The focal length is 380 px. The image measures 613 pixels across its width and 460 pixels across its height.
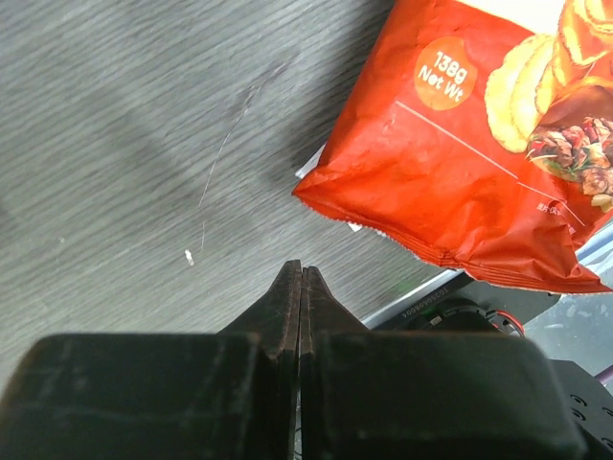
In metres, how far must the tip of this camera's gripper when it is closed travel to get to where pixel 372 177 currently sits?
0.051

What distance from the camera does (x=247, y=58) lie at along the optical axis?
6.15 inches

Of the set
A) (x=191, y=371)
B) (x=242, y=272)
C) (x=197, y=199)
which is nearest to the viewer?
(x=191, y=371)

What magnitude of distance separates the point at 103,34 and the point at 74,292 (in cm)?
11.3

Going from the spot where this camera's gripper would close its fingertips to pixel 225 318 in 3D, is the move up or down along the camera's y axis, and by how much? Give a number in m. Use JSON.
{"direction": "down", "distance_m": 0.031}

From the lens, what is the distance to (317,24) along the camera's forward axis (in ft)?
0.522

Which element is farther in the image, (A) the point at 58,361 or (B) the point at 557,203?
(B) the point at 557,203

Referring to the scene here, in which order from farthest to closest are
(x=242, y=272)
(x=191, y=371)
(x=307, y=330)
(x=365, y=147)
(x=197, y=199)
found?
(x=242, y=272) → (x=197, y=199) → (x=365, y=147) → (x=307, y=330) → (x=191, y=371)

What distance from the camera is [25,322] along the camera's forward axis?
172mm

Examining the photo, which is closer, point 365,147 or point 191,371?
point 191,371

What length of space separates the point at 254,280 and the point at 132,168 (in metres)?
0.082

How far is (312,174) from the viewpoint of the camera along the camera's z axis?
0.153 meters

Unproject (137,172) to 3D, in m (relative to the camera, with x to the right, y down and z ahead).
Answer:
(-0.074, -0.025, 0.161)

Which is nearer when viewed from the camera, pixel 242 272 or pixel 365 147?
pixel 365 147

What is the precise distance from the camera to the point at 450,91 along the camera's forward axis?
0.487 ft

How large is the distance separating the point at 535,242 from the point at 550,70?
101 mm

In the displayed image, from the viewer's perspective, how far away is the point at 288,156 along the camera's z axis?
0.587 feet

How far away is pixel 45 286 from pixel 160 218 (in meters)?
0.060

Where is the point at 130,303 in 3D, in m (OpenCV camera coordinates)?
(-0.088, 0.036, 0.184)

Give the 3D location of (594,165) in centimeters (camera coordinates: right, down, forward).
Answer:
(14.8, -3.3, 19.2)

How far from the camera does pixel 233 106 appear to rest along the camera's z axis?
16.2cm

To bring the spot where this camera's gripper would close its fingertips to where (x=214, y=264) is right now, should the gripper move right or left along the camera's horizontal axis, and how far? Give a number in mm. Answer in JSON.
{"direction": "left", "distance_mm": 45}

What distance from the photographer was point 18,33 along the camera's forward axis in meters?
0.131

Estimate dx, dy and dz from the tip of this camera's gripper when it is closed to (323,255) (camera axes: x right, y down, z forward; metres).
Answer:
(0.011, -0.004, 0.059)

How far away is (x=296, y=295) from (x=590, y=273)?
19.2cm

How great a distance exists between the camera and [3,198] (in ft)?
0.491

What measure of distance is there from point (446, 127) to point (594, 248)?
0.199 m
